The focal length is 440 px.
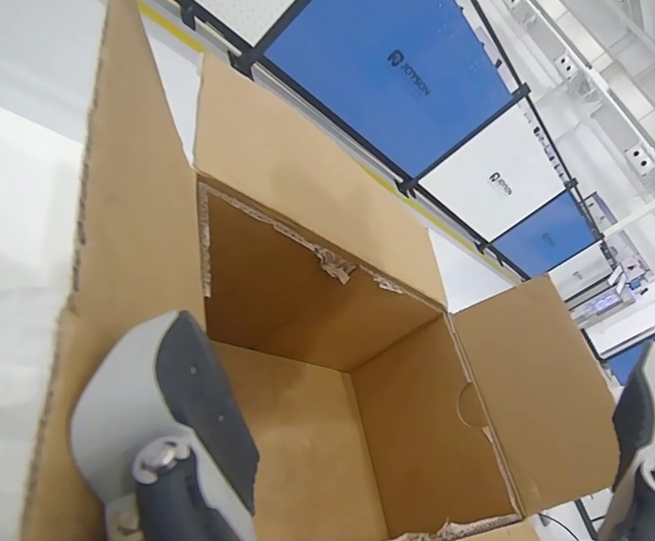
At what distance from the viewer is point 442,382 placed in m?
0.438

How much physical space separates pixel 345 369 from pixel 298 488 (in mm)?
164

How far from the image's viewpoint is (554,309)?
38.5 centimetres

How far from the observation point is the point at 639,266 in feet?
17.105

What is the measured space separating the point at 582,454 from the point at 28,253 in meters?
0.468

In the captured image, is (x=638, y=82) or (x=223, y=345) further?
(x=638, y=82)

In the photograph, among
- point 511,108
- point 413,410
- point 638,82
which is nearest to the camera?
point 413,410

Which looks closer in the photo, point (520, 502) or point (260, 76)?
point (520, 502)

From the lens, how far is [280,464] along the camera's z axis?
1.294ft

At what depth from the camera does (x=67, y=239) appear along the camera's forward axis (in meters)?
0.403

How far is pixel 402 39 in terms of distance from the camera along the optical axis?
252.8cm

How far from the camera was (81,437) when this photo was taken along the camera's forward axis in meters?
0.088

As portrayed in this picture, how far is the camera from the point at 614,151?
18.794 feet

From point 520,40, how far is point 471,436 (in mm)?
7317

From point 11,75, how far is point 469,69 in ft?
7.549

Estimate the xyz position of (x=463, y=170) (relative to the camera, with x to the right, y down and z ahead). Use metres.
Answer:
(1.067, -0.797, 3.429)

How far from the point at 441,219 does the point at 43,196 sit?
358.0 centimetres

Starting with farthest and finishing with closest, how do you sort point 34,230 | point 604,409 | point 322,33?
1. point 322,33
2. point 34,230
3. point 604,409

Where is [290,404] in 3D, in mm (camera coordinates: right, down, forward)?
(-38, 135, 446)

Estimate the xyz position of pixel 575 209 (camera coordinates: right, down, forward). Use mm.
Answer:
(2408, -624, 4013)

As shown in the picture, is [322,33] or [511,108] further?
[511,108]

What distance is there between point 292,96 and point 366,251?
100.73 inches

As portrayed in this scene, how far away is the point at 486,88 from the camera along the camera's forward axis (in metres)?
2.859
